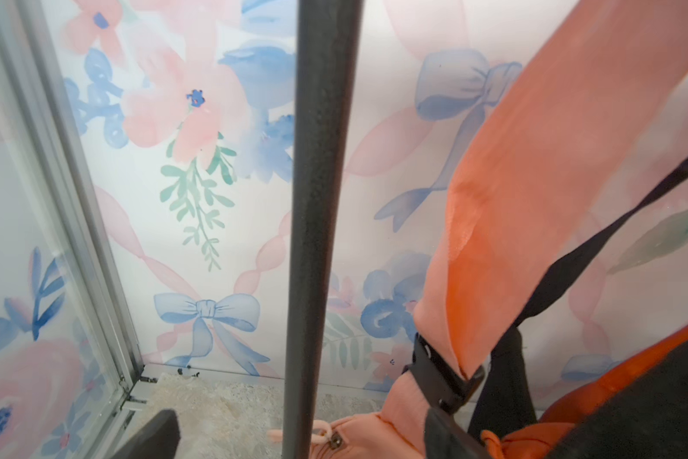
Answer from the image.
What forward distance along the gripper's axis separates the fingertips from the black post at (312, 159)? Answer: 1.7 centimeters
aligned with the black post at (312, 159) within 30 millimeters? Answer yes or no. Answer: no
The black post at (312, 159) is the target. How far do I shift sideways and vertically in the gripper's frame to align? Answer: right by 0.3 centimeters, then up by 7.4 centimeters
